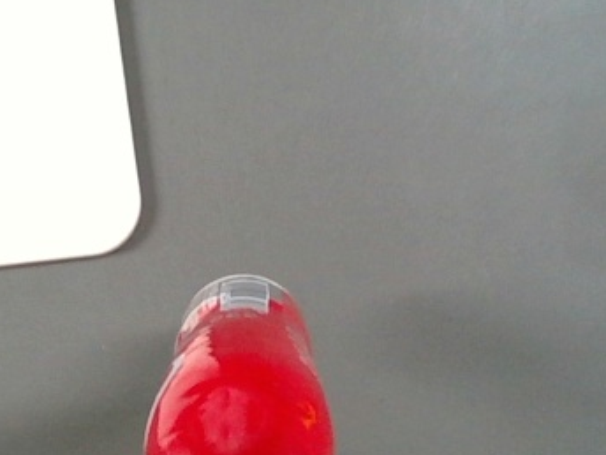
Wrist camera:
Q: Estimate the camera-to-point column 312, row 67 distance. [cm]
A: 43.9
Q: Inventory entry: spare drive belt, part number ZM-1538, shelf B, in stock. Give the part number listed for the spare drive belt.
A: The part number for the spare drive belt is ZM-1538.
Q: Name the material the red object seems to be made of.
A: Shiny plastic, by the look of it.
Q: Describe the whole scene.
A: A plain grey surface fills most of the view. A shiny red rounded object with a clear rim, which looks like a bottle or similar container, enters from the bottom edge. A flat white object with a rounded corner sits at the upper left.
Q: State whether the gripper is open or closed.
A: Can't tell; no gripper is visible.
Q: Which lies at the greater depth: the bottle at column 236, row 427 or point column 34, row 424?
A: point column 34, row 424
